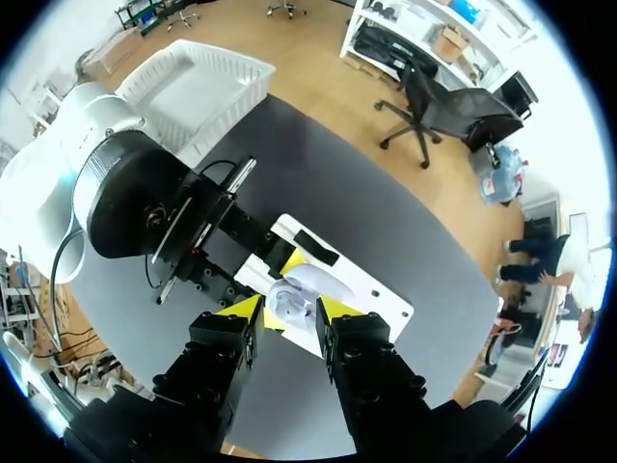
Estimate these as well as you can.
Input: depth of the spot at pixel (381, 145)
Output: The camera sees the spot at pixel (381, 145) at a depth of 121.8 cm.
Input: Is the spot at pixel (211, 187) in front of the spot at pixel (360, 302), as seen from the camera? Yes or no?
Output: yes
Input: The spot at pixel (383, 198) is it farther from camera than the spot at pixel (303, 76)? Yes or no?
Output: no
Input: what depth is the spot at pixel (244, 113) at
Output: From the viewpoint of this photo, the spot at pixel (244, 113) is 34.2 cm away.
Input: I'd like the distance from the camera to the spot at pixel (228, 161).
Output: The spot at pixel (228, 161) is at a depth of 32.9 cm.
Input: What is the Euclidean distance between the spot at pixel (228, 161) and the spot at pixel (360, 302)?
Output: A straight line from the spot at pixel (228, 161) to the spot at pixel (360, 302) would be 32.7 cm long.
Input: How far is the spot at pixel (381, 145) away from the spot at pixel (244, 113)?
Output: As the crow flies, the spot at pixel (381, 145) to the spot at pixel (244, 113) is 114.7 cm.
